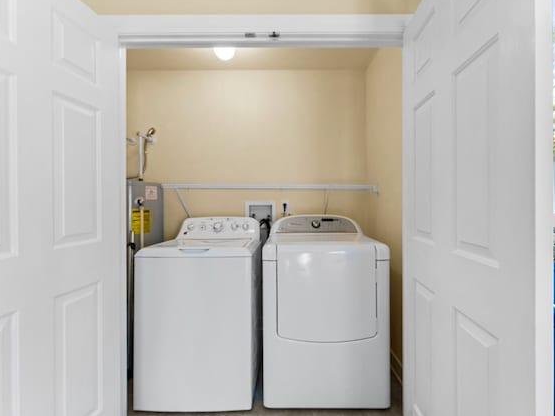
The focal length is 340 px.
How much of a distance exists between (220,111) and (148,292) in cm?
170

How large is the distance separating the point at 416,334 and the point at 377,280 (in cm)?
43

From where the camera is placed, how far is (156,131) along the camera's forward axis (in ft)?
9.67

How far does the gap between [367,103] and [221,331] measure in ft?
6.95

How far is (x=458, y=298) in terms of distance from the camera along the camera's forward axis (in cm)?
99

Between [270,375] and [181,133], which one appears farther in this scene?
[181,133]

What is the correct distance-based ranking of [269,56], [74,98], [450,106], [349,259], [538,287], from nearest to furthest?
[538,287] → [450,106] → [74,98] → [349,259] → [269,56]

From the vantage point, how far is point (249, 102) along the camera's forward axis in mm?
2925

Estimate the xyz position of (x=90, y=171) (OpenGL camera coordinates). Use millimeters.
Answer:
(-740, 145, -1389)

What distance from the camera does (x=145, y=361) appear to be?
1.82 meters

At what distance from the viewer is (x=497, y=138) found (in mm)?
794

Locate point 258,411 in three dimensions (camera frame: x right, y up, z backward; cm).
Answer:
(-10, -109, -185)

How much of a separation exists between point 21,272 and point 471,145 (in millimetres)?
1345

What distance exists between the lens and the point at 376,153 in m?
2.61

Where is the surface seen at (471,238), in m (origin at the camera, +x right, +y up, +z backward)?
(0.53, -0.08, -0.93)

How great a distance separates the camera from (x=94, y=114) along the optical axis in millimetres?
1426

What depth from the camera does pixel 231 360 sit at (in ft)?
5.93

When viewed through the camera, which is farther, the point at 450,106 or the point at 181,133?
the point at 181,133

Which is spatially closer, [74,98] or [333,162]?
[74,98]

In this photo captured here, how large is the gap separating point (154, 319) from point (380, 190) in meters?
1.75

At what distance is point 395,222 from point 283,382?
1172 millimetres

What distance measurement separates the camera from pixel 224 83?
9.64ft

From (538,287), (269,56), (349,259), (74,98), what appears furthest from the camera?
(269,56)
